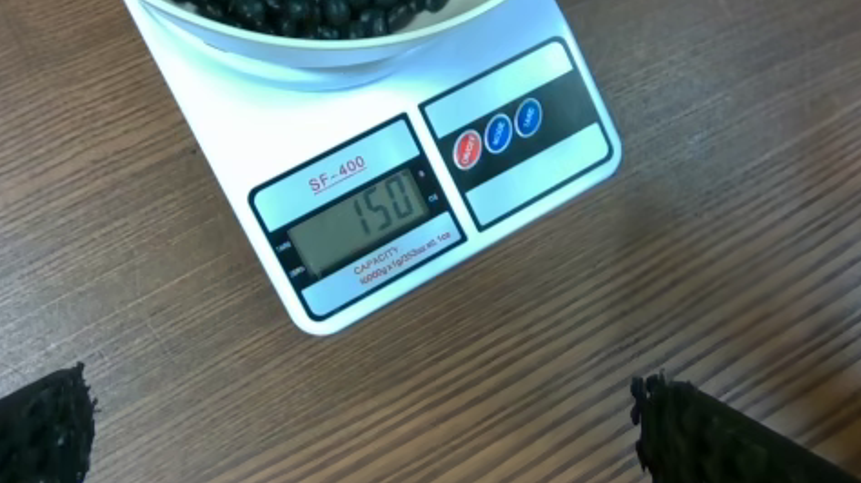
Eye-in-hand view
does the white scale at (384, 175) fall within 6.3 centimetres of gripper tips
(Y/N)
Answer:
N
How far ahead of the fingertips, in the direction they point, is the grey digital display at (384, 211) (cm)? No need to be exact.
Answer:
13 centimetres
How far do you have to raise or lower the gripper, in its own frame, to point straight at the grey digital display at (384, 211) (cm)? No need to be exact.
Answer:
3 centimetres down
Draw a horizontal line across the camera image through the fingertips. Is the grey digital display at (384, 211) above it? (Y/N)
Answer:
Y
